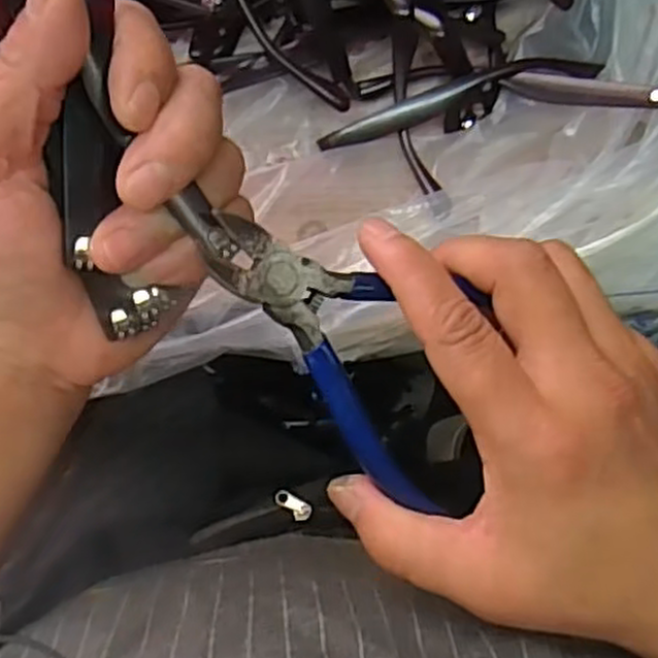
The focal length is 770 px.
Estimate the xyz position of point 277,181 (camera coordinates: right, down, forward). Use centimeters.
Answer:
(-2.3, -6.6, 34.0)

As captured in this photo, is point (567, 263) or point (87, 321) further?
point (567, 263)

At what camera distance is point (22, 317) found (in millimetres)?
207

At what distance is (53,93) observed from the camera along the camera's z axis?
18.4 centimetres

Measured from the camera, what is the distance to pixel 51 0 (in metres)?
0.171

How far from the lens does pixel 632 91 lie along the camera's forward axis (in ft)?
1.063

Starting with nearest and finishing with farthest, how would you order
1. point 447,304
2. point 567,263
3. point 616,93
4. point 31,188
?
point 31,188 → point 447,304 → point 567,263 → point 616,93

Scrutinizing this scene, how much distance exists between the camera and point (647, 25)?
0.338 m

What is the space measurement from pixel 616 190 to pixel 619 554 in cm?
17.3

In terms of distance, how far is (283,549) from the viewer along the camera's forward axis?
291 millimetres

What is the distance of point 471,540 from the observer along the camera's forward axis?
221 millimetres

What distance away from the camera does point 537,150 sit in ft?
1.174

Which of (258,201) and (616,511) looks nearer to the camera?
(616,511)

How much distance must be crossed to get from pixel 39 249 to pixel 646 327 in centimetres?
31.7

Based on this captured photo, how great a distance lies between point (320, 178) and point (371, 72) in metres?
0.060

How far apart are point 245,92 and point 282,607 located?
0.730 ft

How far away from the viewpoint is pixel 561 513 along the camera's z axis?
0.209m

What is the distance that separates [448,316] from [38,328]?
0.112m

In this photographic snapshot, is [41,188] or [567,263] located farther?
[567,263]

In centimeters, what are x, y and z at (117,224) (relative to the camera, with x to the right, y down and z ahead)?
(-5.7, -2.8, 20.5)

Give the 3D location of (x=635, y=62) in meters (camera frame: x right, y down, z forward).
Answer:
(0.138, -0.120, 0.337)

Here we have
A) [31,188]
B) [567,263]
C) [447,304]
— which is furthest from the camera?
[567,263]

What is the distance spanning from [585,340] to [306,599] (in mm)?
113
